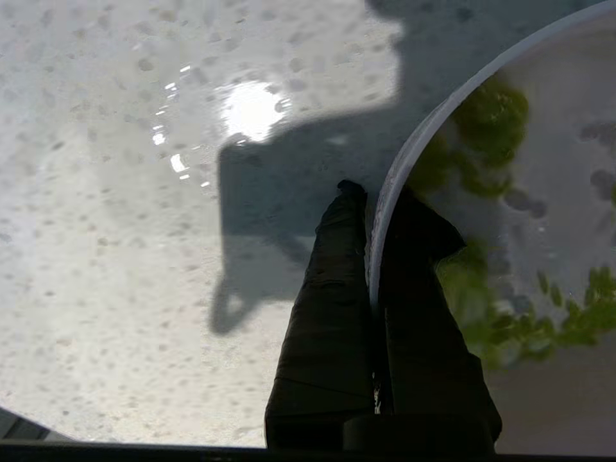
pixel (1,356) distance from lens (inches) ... 6
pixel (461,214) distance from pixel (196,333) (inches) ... 4
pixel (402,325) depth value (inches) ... 3
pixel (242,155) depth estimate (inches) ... 5
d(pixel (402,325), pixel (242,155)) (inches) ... 3
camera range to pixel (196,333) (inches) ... 6
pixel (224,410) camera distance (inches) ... 7
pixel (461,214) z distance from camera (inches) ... 6
